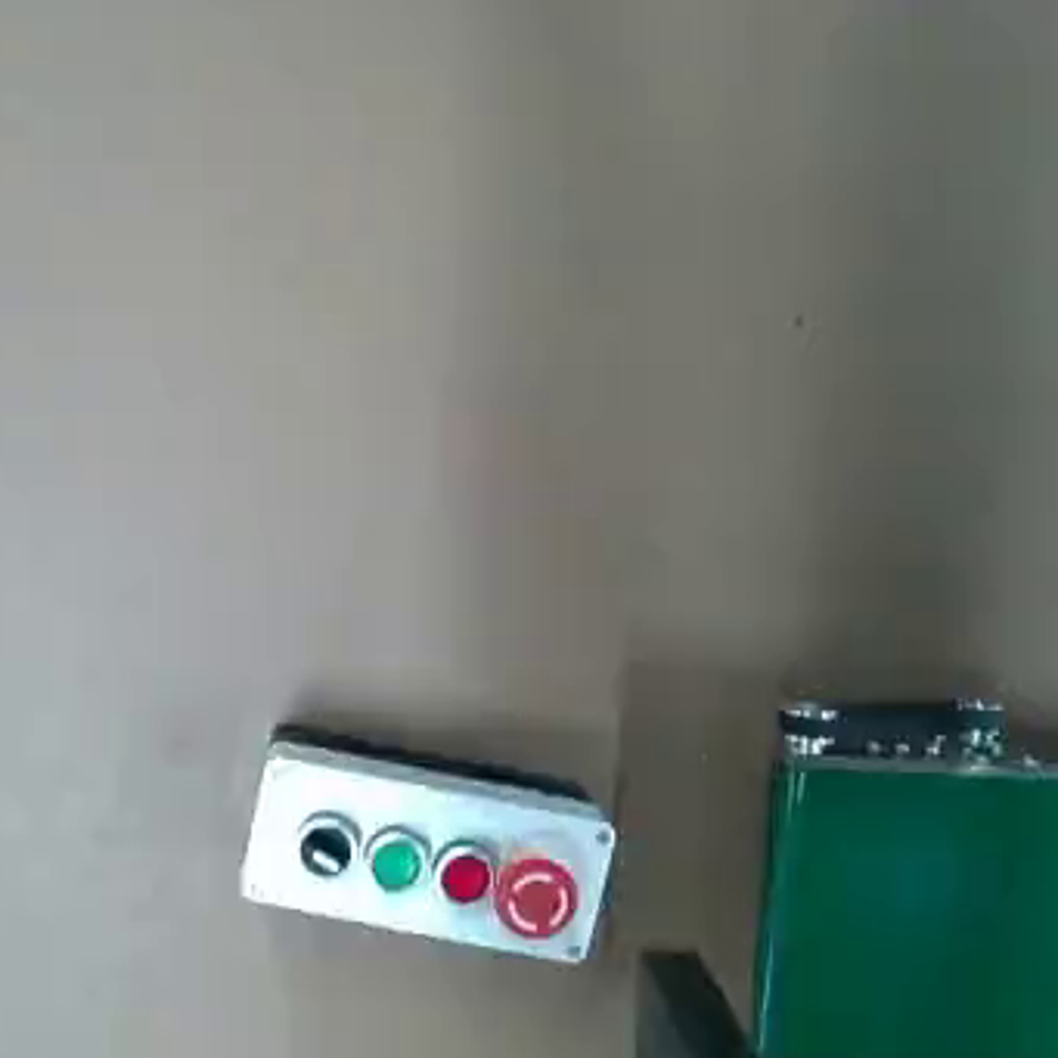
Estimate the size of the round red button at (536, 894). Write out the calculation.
Real size: about 3.7 cm
Edge pixels: (536, 857), (536, 938)
Apparent size = 938 - 857 = 81 px
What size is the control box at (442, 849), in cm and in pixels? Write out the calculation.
Real size: about 17.0 cm
Edge pixels: (257, 812), (606, 883)
Apparent size = sqrt((606 - 257)^2 + (883 - 812)^2) = 356 px
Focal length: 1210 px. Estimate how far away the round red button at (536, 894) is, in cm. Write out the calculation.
Distance = focal length * real size / apparent size = 1210 * 3.7 / 81 = 55.3 cm
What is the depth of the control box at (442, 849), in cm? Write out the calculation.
Distance = focal length * real size / apparent size = 1210 * 17.0 / 356 = 57.8 cm
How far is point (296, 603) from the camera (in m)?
0.621
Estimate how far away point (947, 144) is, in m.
0.602
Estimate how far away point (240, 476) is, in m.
0.612
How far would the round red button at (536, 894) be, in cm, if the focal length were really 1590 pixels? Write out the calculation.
Distance = focal length * real size / apparent size = 1590 * 3.7 / 81 = 72.6 cm
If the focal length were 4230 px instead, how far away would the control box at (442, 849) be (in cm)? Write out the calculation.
Distance = focal length * real size / apparent size = 4230 * 17.0 / 356 = 202.0 cm
